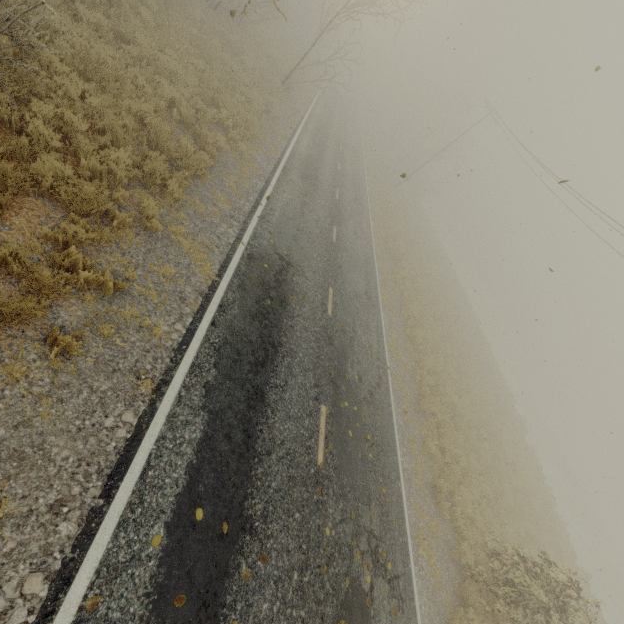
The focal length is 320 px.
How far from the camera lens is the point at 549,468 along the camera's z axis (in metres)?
28.4

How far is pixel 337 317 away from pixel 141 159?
7.26 m

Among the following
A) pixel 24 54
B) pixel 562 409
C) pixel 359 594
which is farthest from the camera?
pixel 562 409

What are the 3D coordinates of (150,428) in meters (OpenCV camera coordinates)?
(-2.52, 1.82, 5.00)

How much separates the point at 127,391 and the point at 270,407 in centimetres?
281

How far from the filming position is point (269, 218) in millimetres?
11231

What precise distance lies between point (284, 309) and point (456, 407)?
36.6 ft

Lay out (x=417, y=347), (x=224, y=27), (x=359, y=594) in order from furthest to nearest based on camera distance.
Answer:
(x=224, y=27) → (x=417, y=347) → (x=359, y=594)

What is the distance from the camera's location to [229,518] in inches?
202

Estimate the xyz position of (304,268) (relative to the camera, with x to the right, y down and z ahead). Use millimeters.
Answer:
(-257, -1520, 11151)

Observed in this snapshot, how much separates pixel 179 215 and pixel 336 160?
697 inches

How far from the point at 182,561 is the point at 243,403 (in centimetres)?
262

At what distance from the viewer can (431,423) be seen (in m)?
13.2

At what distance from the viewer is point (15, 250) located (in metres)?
4.72

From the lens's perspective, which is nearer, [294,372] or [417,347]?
[294,372]

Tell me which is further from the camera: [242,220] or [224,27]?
[224,27]

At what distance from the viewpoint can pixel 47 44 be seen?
23.6ft

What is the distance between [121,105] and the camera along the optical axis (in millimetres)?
8202

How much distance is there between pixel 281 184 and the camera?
44.4 ft

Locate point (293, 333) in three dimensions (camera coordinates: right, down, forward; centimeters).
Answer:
(-51, 59, 880)

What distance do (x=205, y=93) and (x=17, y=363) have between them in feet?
38.6

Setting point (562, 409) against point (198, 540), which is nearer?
point (198, 540)
